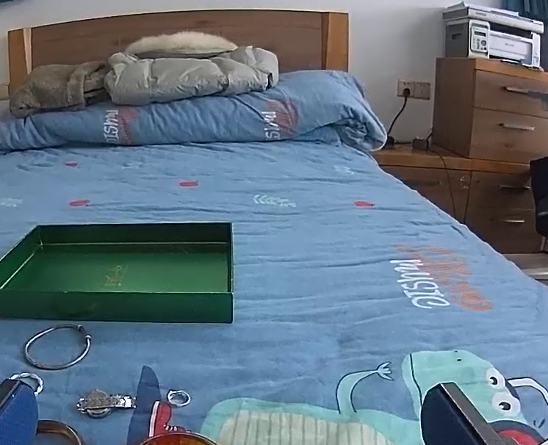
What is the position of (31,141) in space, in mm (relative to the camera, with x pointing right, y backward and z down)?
(-854, -1430, -302)

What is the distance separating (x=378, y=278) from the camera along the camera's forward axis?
57.5cm

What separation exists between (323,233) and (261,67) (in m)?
1.046

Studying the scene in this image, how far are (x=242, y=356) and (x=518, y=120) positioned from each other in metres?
1.825

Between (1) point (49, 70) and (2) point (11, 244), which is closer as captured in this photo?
(2) point (11, 244)

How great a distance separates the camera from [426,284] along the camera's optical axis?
0.556m

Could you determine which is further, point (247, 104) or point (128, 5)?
point (128, 5)

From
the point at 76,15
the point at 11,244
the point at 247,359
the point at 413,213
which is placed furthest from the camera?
the point at 76,15

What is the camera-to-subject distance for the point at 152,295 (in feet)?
1.445

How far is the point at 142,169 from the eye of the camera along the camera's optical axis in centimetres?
112.1

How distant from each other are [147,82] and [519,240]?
1.733 metres

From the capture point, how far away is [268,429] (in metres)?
0.320

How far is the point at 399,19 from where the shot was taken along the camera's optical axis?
1.951 meters

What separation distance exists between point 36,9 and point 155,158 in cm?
127.0

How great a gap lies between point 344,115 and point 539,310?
3.851 feet

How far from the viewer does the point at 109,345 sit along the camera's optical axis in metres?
0.407

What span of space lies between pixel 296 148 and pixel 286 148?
0.032 m

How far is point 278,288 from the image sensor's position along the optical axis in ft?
1.769

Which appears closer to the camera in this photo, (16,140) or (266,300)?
(266,300)

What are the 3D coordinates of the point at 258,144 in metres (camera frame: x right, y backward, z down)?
(-0.049, -1.526, -0.266)

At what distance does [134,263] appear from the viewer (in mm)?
584

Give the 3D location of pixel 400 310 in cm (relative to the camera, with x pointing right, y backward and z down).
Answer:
(14.4, -49.1, 9.8)

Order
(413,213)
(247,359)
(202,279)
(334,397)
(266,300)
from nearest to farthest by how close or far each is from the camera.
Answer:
1. (334,397)
2. (247,359)
3. (266,300)
4. (202,279)
5. (413,213)
